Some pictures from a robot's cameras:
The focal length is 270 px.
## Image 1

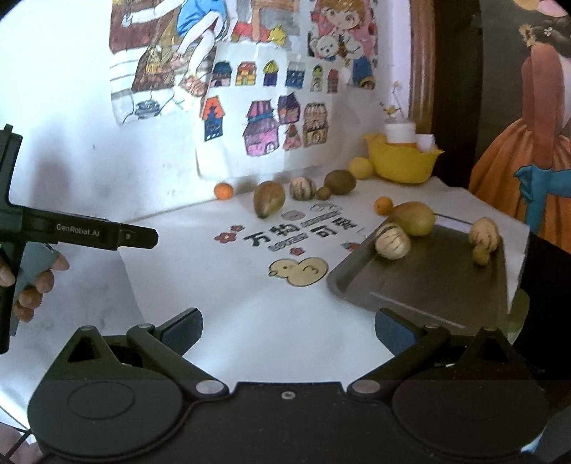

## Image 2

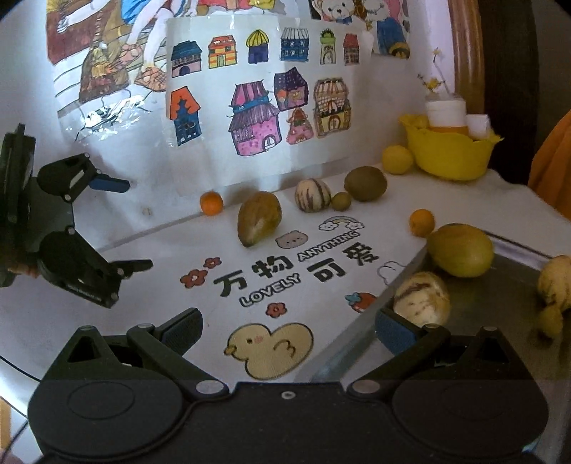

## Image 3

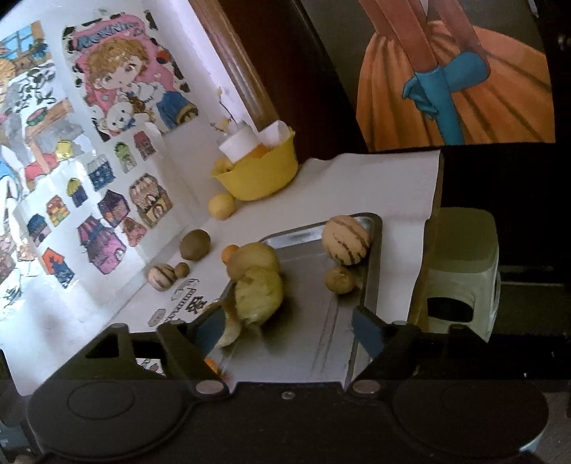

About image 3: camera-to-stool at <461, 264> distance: 538 millimeters
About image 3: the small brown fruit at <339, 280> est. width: 31 millimeters
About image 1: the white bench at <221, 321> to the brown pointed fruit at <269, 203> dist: 229 millimeters
